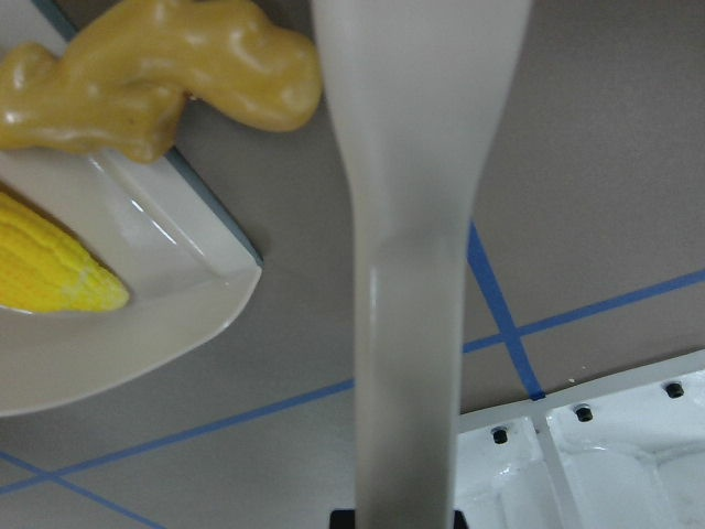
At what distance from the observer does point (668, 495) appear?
401 mm

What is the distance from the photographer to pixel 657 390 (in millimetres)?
347

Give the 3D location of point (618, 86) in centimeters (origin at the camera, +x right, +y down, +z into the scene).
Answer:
(10.8, -7.2, 20.8)

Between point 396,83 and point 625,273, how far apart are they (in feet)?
0.790

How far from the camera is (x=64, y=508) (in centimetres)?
47.5

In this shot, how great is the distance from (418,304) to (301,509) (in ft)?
1.509

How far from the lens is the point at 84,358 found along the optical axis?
26.2 centimetres

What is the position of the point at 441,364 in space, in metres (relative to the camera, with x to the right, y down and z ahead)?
(0.018, 0.021, 0.107)

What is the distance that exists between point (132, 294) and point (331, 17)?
0.223m

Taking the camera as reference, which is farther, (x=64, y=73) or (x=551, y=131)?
(x=551, y=131)

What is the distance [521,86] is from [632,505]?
0.341 m

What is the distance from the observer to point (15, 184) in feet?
0.729

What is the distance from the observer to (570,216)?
0.255m

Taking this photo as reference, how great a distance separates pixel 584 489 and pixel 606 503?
17 millimetres

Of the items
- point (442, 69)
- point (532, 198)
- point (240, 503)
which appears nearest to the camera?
point (442, 69)

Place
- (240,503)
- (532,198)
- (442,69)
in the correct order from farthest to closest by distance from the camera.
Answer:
(240,503)
(532,198)
(442,69)

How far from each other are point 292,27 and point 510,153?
0.108 m

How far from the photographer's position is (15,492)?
1.466 feet

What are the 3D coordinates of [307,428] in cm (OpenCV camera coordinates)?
(-3.5, 12.6, 39.0)

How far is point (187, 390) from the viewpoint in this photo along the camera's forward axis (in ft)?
1.141

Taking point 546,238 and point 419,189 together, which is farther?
point 546,238

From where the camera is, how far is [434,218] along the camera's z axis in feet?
0.335

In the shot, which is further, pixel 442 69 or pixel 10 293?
pixel 10 293
